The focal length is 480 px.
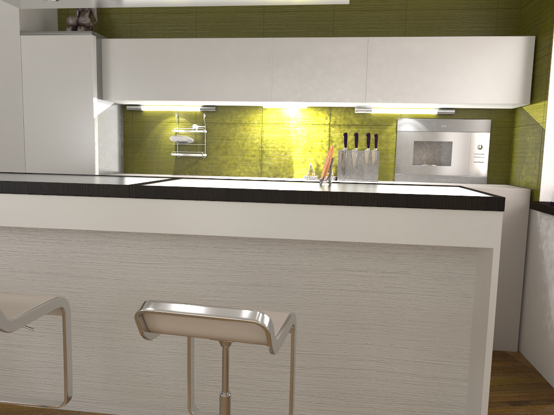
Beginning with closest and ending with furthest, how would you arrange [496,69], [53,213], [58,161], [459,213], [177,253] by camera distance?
1. [459,213]
2. [53,213]
3. [177,253]
4. [496,69]
5. [58,161]

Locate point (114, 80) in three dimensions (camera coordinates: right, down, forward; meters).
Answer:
(-1.17, -0.92, 3.45)

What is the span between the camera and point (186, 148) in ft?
12.4

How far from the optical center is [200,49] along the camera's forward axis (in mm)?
3353

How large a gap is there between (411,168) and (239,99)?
1363 mm

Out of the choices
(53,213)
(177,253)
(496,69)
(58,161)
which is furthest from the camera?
(58,161)

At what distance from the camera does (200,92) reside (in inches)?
133

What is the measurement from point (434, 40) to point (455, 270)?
1785 mm

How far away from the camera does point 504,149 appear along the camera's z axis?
3493 mm

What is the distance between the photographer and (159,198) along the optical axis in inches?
77.1

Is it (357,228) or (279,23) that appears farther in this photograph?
(279,23)

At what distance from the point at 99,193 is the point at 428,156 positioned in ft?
8.03

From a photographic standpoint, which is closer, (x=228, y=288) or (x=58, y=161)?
(x=228, y=288)

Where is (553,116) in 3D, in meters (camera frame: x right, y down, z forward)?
(1.68, -0.55, 2.91)

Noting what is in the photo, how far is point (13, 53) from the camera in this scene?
3.39 metres

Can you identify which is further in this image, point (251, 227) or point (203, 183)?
point (203, 183)

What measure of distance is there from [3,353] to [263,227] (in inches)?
59.4

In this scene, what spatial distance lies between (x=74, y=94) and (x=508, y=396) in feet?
10.9

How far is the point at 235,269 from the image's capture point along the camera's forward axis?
217 cm

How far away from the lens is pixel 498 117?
11.4 feet

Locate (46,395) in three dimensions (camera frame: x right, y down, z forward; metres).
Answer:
(-1.14, 0.93, 2.36)

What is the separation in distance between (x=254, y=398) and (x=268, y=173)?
6.21ft

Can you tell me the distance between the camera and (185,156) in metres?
3.79
